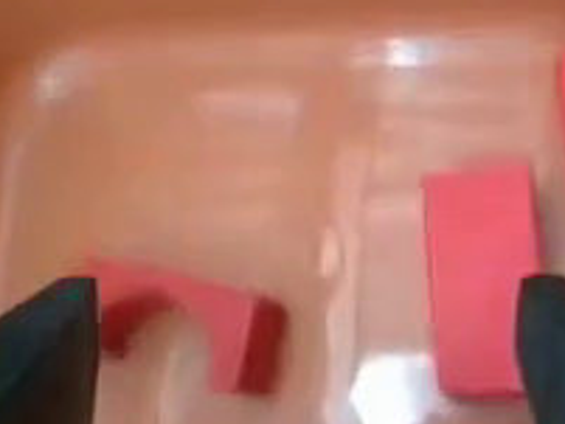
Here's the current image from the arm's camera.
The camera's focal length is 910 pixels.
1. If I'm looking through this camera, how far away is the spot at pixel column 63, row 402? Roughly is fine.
approximately 0.09 m
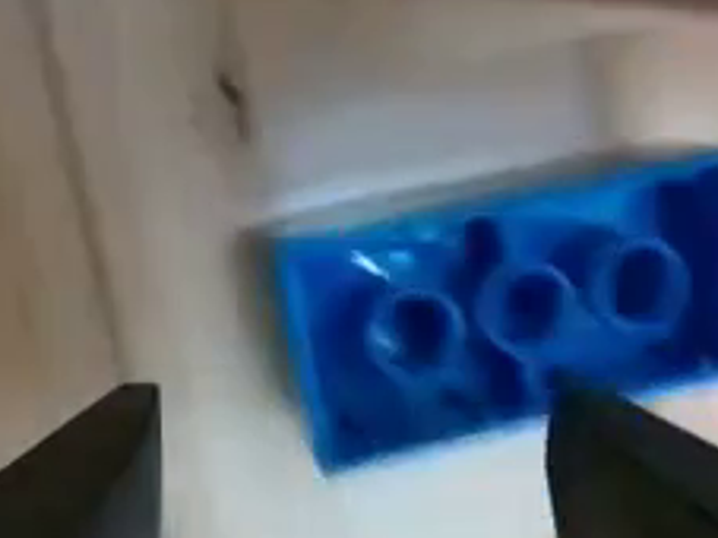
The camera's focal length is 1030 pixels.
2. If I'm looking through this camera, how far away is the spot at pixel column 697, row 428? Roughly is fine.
approximately 0.18 m
